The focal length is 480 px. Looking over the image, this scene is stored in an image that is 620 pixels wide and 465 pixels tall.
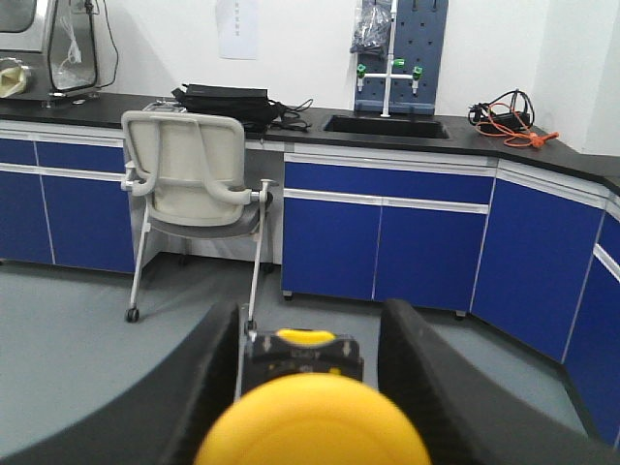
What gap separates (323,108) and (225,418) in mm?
2536

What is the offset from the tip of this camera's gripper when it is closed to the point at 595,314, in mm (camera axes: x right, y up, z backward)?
(886, -271, -1378)

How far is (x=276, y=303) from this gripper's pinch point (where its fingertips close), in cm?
207.7

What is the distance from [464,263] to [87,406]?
1.450 m

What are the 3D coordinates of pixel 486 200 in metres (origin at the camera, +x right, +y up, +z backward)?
(0.677, 0.066, -1.836)

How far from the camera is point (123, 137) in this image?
1964 mm

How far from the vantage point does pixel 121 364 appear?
1721 mm

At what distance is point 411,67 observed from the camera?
2.386 meters

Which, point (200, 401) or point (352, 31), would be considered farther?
point (352, 31)

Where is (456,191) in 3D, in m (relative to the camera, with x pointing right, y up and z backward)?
(0.565, 0.099, -1.842)

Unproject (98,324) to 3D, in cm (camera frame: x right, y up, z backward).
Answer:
(-85.1, -43.2, -195.1)

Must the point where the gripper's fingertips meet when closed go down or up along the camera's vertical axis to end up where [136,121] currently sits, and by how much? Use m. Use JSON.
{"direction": "up", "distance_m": 0.367}

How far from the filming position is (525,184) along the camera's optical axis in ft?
5.597

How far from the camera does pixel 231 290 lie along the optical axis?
2256 mm

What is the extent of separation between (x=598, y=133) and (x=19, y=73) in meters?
2.335

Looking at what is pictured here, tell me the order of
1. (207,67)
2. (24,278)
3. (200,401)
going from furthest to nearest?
(207,67) → (24,278) → (200,401)

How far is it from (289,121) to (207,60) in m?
0.817

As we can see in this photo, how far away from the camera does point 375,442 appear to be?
0.075 meters

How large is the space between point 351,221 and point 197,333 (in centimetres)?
186.3

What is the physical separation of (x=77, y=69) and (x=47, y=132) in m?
0.503

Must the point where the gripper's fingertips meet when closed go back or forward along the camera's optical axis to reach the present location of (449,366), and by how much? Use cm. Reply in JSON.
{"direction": "back", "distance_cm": 3.4}

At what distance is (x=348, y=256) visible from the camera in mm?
2011

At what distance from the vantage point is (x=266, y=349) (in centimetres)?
10.1

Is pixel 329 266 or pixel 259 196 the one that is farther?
pixel 329 266

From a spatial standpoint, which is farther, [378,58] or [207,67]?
[207,67]

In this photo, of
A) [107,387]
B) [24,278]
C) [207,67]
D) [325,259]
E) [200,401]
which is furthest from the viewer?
[207,67]

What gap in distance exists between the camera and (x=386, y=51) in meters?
2.339
